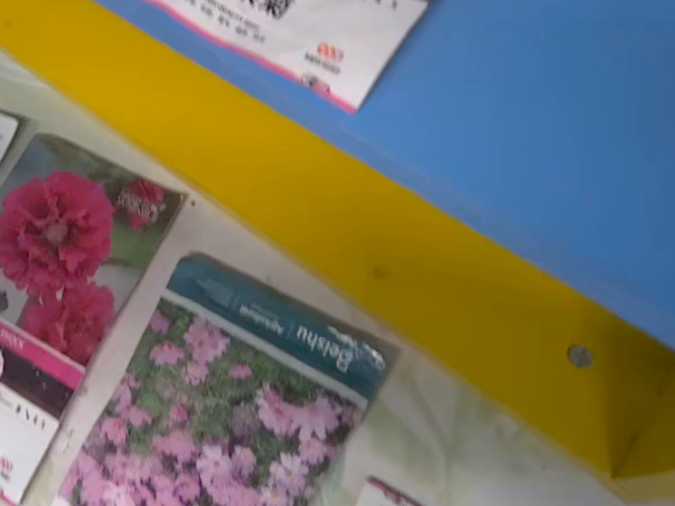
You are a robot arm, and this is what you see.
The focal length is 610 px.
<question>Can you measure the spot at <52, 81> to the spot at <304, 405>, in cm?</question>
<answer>24.7</answer>
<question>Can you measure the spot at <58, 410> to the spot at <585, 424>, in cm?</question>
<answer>24.3</answer>
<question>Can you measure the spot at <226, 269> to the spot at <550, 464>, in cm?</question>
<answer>16.7</answer>
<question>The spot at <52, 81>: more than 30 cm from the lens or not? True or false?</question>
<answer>true</answer>
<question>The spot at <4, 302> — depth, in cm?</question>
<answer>31.4</answer>
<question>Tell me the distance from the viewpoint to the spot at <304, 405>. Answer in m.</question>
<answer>0.304</answer>
